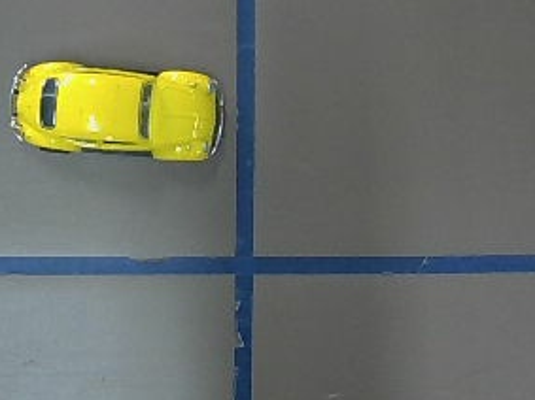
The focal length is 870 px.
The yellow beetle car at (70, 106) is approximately 1.7in in width.
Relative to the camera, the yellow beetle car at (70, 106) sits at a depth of 17.8in.
